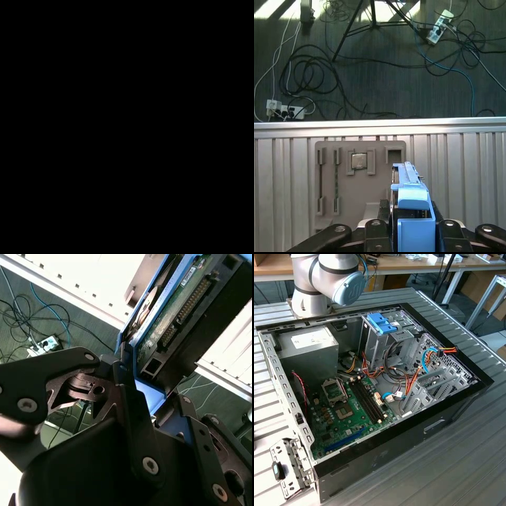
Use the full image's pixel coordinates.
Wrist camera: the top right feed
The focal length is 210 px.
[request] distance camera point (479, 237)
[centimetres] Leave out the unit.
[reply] 10.0
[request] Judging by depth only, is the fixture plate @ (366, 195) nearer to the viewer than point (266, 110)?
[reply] yep
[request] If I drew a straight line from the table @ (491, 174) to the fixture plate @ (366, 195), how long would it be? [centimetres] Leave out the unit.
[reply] 30.3
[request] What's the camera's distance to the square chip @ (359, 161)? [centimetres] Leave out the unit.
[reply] 47.2
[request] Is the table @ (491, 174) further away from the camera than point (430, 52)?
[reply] nope
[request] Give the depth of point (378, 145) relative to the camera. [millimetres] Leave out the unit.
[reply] 479
